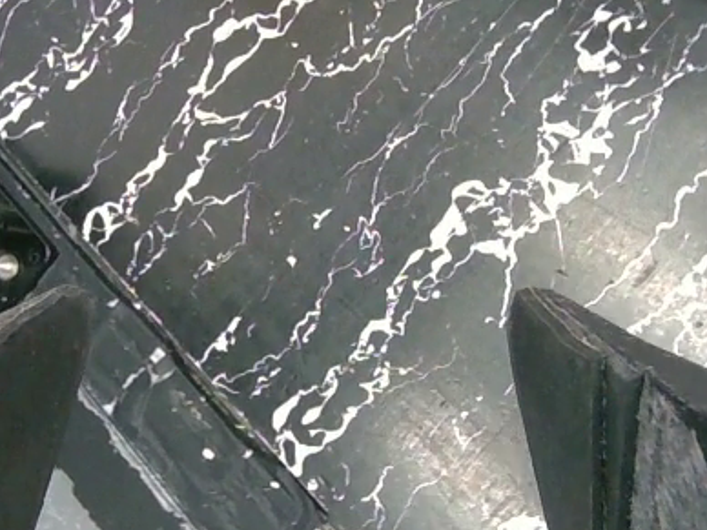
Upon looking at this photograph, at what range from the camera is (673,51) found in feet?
1.367

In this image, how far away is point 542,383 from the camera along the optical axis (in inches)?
5.14

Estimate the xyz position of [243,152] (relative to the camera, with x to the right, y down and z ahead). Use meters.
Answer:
(-0.077, -0.079, 0.493)

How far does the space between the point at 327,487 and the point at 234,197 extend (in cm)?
19.9

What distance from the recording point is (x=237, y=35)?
1.650 ft

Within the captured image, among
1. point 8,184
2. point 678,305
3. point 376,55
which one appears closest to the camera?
point 678,305

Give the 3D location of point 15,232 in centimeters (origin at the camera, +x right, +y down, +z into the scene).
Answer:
(-25.8, -2.5, 53.7)

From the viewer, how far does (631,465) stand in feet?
0.313

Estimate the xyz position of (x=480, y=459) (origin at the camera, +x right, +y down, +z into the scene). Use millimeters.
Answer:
(73, 113, 427)

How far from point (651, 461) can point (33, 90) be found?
0.570m

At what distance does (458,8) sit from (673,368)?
40.2cm

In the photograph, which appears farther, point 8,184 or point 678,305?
point 8,184

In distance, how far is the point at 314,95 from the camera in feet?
1.578

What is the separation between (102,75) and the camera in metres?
0.535

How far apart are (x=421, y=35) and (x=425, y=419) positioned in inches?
9.62

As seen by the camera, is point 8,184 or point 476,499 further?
point 8,184

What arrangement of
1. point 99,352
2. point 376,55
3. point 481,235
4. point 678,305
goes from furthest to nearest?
point 99,352 → point 376,55 → point 481,235 → point 678,305

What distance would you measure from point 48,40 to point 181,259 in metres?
0.221

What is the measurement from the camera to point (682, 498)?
0.083 m

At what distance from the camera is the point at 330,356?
1.507ft

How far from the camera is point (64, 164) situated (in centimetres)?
53.6

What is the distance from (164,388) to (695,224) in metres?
0.349

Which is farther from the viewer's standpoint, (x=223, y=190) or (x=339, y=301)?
(x=223, y=190)
